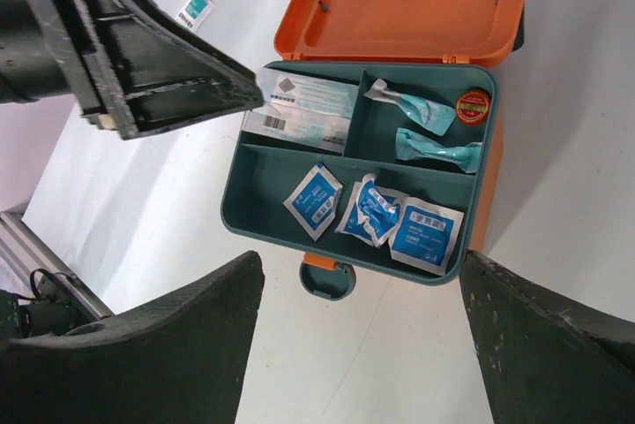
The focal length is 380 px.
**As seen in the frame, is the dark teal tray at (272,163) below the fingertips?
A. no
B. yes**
A

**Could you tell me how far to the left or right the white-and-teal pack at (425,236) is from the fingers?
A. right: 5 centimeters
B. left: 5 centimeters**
A

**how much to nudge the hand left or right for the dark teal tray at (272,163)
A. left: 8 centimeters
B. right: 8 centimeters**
A

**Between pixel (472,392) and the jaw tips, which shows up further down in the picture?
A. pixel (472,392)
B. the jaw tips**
A

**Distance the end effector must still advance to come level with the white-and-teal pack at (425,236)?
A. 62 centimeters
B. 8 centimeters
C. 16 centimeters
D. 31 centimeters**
B

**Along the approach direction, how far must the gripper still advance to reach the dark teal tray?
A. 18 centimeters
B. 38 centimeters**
A

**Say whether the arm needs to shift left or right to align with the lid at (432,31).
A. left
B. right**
B

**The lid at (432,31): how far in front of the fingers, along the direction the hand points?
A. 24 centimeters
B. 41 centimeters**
A

